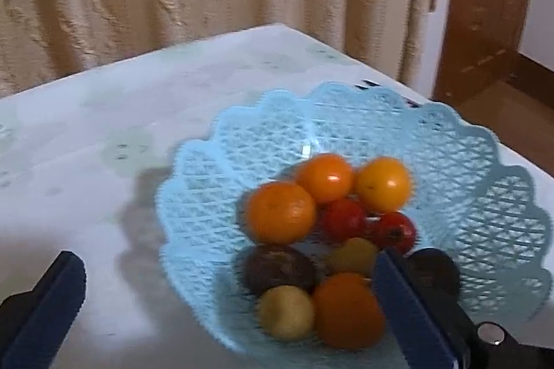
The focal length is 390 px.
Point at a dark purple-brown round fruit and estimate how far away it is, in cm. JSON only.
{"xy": [269, 266], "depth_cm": 19.2}
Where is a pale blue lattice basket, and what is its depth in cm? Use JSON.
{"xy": [471, 206], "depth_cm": 21.6}
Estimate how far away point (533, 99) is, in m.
1.784
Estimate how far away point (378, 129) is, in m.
0.271
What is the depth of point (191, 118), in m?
0.356
